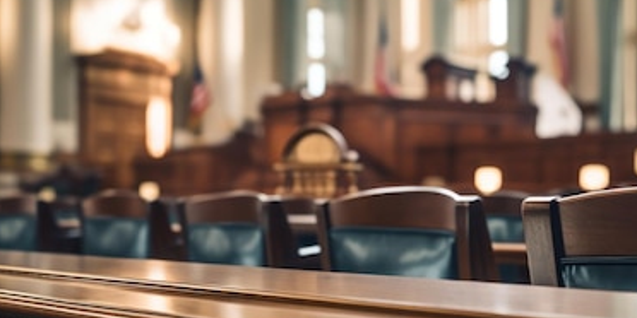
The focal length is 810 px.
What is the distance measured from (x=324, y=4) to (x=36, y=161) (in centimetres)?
543

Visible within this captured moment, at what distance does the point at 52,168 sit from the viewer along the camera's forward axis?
10.8 m

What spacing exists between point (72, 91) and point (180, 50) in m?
2.10

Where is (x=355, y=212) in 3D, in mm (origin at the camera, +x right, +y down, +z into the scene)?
(86, 125, 1874)

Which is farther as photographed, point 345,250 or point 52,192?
point 52,192

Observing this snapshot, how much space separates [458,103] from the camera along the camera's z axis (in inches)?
344

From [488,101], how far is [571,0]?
3.64 metres

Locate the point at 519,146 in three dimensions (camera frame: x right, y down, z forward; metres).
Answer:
(2.04, -0.13, 8.16)

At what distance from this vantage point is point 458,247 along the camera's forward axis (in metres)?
1.72

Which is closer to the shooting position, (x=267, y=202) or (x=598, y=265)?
(x=598, y=265)

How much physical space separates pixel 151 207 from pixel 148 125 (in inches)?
389

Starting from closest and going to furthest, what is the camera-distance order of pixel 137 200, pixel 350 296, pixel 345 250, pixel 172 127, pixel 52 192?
pixel 350 296 → pixel 345 250 → pixel 137 200 → pixel 52 192 → pixel 172 127

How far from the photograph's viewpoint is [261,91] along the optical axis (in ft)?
45.0

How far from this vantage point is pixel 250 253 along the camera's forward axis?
2.42m

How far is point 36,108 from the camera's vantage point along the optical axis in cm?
1065

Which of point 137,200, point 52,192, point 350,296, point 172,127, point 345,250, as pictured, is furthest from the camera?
point 172,127

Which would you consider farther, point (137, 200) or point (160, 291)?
point (137, 200)

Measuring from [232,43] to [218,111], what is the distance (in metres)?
1.08

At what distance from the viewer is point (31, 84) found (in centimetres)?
1058

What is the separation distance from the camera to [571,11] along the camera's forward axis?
11746 millimetres

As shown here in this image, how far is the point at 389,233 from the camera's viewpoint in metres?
1.84

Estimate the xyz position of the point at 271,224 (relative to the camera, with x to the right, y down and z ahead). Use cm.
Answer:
(-12, 18, 216)

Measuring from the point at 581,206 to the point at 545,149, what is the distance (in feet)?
24.0
